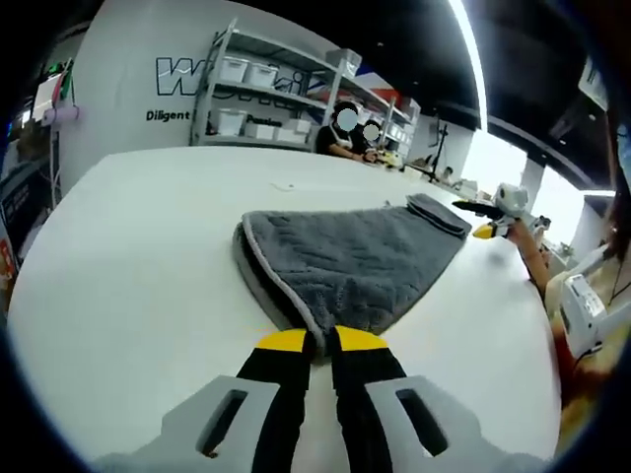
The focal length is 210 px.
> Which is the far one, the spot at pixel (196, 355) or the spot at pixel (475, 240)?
Looks like the spot at pixel (475, 240).
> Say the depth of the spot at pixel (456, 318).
16.5 centimeters.
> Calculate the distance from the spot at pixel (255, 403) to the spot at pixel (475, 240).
About 59.4 centimeters apart.
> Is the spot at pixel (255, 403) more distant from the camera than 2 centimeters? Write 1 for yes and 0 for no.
1
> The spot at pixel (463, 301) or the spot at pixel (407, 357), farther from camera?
The spot at pixel (463, 301).
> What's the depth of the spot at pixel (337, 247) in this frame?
Its depth is about 19.8 centimeters.
